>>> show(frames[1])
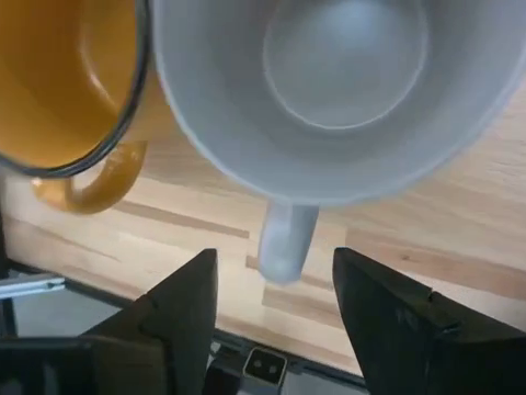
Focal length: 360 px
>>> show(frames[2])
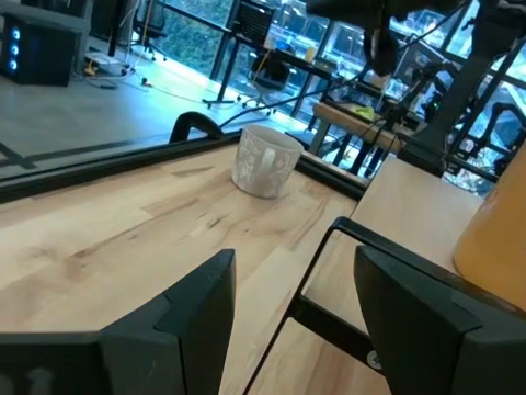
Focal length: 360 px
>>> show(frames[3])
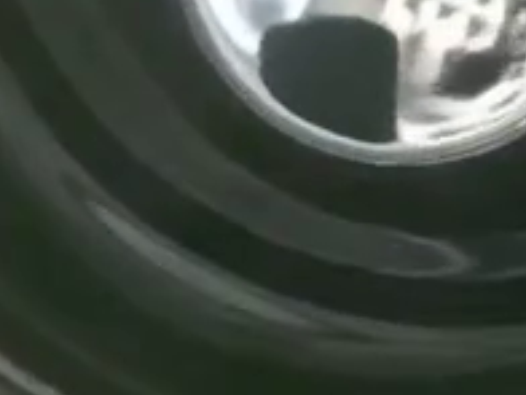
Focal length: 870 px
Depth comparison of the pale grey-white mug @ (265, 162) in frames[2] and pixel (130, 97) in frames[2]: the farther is pixel (130, 97) in frames[2].
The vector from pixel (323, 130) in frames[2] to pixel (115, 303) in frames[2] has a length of 186.5 centimetres.
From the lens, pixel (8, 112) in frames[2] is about 211.7 centimetres away.
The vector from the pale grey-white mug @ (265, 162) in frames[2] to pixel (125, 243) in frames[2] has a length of 25.2 centimetres.
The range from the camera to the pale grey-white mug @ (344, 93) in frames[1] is 16.9 centimetres.
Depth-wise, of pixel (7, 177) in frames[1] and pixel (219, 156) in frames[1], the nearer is pixel (219, 156) in frames[1].
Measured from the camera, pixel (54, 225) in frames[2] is 33.2 centimetres away.
